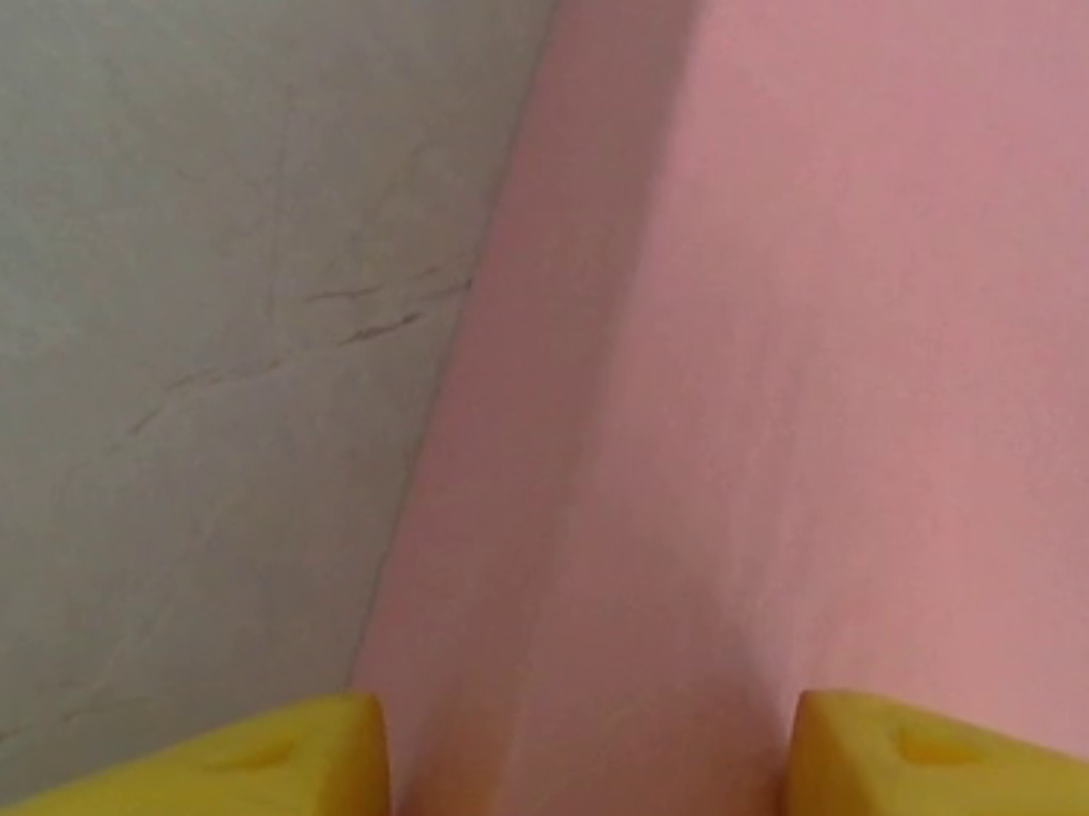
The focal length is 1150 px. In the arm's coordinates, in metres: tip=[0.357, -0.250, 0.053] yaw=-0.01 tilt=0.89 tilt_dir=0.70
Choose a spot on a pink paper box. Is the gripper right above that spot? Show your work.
Pink paper box: at (979, 331)
Spot straight below the gripper: (590, 757)
Gap right in the picture ≈ 0.035 m
Gap up in the picture ≈ 0.034 m
Picture right, in the arm's axes = (cos(yaw), sin(yaw)) = (cos(-0.01), sin(-0.01)) = (1.000, -0.010)
Picture up, in the arm's axes = (-sin(yaw), cos(yaw)) = (0.010, 1.000)
Move = gap right × picture right + gap up × picture up = 0.035 × (1.000, -0.010) + 0.034 × (0.010, 1.000) = (0.035, 0.034) m
New position = tip + move = (0.357, -0.250) + (0.035, 0.034) = (0.392, -0.216) m
Distance to move = √(0.035² + 0.034²) = 0.049 m
Lined up (within 0.02 m)? 0.049 ≥ 0.02, so no
